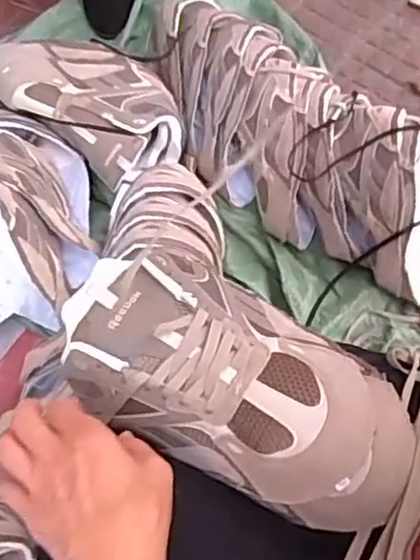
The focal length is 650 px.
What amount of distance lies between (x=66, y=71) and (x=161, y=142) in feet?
0.518

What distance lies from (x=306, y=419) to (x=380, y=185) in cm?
49.1

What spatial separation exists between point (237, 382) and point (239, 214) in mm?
513

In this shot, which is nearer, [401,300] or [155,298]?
[155,298]

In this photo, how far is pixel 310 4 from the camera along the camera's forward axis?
1.122 m

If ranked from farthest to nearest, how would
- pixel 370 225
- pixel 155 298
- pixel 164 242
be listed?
pixel 370 225
pixel 164 242
pixel 155 298

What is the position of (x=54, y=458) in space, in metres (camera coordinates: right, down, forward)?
(-0.092, 0.105, 0.384)

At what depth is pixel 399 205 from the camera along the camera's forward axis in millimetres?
814

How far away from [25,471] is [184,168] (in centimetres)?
52.3

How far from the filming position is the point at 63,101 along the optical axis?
2.794 feet

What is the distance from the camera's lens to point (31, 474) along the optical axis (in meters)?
0.397

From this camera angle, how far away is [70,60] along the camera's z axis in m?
0.867

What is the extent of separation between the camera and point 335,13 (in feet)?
3.667

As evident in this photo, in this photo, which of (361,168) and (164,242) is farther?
(361,168)

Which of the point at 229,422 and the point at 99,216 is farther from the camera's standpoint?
the point at 99,216

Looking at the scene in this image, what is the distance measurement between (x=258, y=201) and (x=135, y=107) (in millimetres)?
207

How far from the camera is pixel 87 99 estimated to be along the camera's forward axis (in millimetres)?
852

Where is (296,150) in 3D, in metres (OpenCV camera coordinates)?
(0.110, -0.166, 0.831)

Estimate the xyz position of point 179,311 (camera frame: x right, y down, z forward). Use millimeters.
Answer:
(-21, 22, 458)

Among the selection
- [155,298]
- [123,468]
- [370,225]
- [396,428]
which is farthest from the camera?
[370,225]

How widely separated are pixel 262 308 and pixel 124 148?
0.440 meters

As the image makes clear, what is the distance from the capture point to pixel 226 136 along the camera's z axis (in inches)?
34.68

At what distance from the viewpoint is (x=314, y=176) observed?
2.808ft
